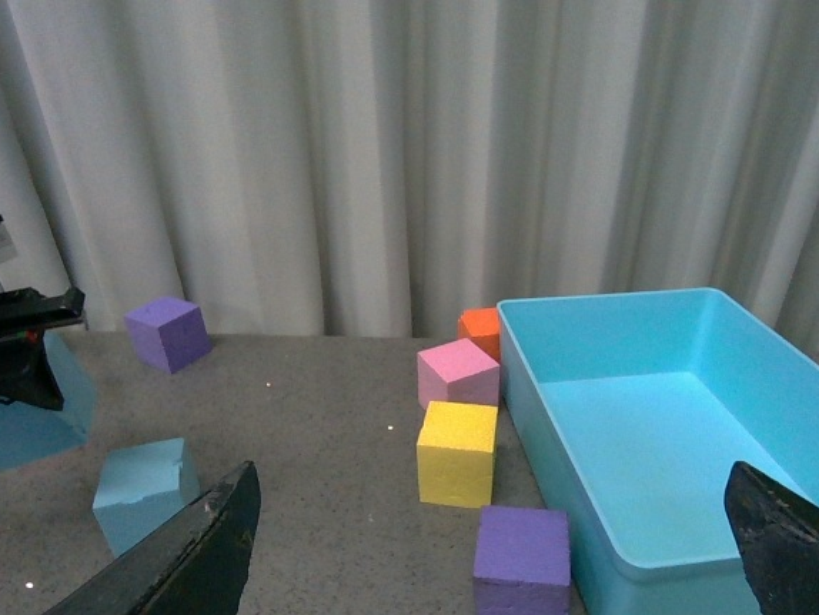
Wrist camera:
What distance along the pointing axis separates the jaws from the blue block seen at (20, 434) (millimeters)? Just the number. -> 207
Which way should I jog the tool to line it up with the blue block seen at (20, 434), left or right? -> left
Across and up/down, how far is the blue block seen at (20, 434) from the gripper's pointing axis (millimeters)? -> 273 left / 157 down
